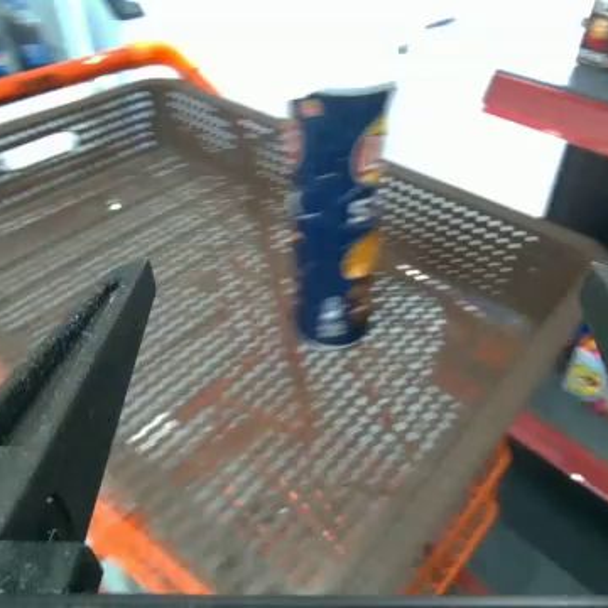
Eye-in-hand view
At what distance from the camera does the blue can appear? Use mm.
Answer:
Approx. 299 mm
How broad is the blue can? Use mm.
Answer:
Approx. 54 mm
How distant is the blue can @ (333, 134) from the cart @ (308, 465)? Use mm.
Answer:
Approx. 208 mm
